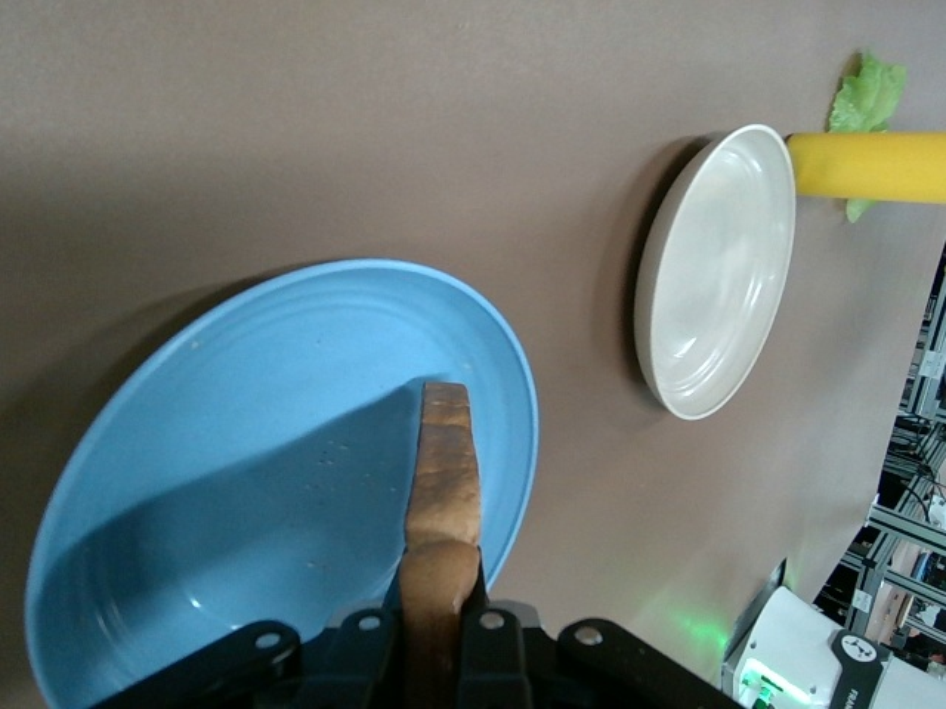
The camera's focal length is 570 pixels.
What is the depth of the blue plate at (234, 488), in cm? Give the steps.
Real span: about 19.4 cm
Opposite edges: (37, 538), (533, 381)
Span in pixels = sqrt((533 - 37)^2 + (538 - 381)^2) = 520 px
Depth = focal length * real span / span in pixels = 570 * 19.4 / 520 = 21.3 cm
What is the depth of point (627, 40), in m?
0.30
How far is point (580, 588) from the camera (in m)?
0.42
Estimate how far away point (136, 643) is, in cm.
18.5
